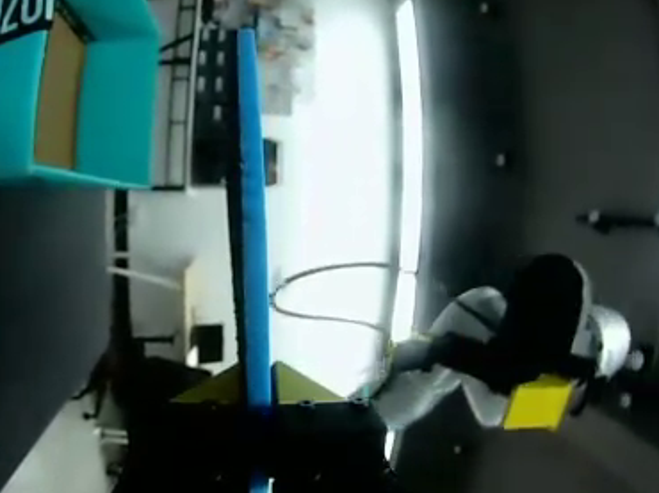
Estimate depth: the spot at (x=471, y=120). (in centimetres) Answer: It's about 310.8 centimetres away.
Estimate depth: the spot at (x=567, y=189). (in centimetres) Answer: It's about 232.7 centimetres away.
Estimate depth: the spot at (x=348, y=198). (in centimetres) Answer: It's about 323.3 centimetres away.
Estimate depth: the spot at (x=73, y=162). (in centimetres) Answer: It's about 52.9 centimetres away.
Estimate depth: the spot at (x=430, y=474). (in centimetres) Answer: It's about 349.2 centimetres away.
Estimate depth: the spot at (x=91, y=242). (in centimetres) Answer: It's about 66.1 centimetres away.
